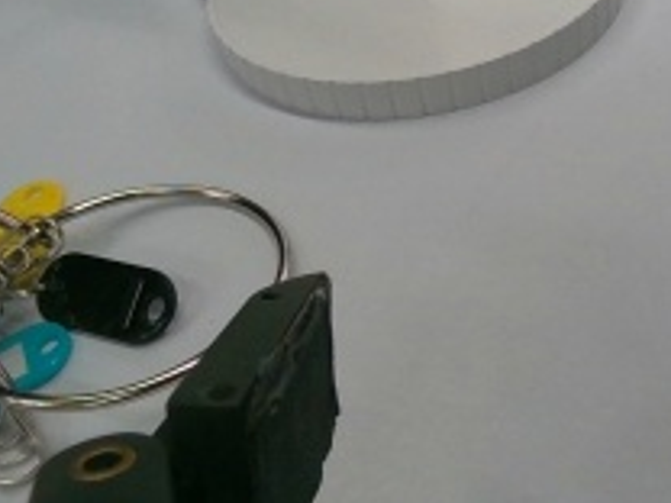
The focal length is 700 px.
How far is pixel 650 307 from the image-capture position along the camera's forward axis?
0.549ft

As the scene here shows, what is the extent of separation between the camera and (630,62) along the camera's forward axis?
0.230 metres

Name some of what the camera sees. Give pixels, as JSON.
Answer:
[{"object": "key ring", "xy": [88, 317]}]

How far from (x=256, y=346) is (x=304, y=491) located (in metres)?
0.019

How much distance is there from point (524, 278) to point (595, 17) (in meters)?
0.114

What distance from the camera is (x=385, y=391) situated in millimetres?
173

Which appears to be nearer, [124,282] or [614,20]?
[124,282]

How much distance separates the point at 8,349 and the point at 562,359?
0.500 feet

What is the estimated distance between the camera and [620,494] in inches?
5.51

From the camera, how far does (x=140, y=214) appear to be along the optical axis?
242 millimetres

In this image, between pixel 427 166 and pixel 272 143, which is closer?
pixel 427 166

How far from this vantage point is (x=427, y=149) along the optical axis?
228 mm

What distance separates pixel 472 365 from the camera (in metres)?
0.171

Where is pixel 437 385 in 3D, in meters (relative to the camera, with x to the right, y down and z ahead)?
(0.025, 0.033, 0.170)

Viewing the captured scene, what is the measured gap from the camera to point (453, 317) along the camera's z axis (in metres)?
0.182

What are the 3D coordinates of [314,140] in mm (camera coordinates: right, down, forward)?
(-6, -38, 245)

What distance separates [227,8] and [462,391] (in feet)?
0.636

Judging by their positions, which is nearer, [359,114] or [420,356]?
[420,356]
